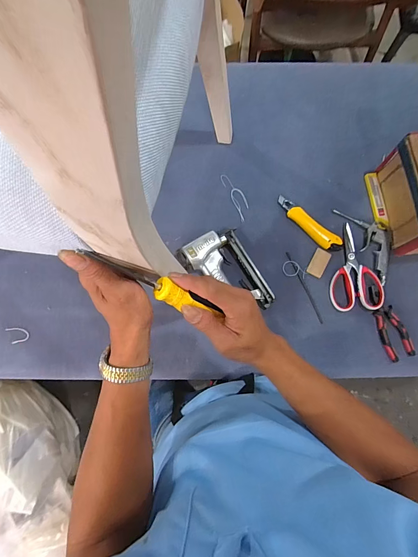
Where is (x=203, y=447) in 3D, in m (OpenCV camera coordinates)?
(-0.007, 0.193, 0.354)

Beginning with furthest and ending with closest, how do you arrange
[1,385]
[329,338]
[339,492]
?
1. [1,385]
2. [329,338]
3. [339,492]

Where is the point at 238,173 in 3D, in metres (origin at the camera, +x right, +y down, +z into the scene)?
(0.069, -0.246, 0.730)

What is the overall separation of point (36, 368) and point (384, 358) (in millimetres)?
723

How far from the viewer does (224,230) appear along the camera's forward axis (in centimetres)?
67.0

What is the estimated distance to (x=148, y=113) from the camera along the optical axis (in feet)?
0.787

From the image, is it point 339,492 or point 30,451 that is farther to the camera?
point 30,451

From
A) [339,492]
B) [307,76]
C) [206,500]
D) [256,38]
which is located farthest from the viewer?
[256,38]

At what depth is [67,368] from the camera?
2.113ft

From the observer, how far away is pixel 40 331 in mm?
651

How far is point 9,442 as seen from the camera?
94.9 centimetres

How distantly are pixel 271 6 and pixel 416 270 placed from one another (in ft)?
3.483

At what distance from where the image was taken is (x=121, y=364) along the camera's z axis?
32.8 cm

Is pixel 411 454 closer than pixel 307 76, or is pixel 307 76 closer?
pixel 411 454

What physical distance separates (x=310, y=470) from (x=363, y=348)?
421 mm

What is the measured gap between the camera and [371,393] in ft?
4.502

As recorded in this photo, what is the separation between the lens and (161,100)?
25.1 cm

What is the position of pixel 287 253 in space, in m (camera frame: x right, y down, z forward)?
(0.174, -0.056, 0.690)

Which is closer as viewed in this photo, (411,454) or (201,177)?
(411,454)

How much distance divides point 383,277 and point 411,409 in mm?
1001

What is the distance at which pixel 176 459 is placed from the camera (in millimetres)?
367

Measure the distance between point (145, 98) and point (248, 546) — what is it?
342 mm

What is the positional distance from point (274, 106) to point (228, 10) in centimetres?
92.0
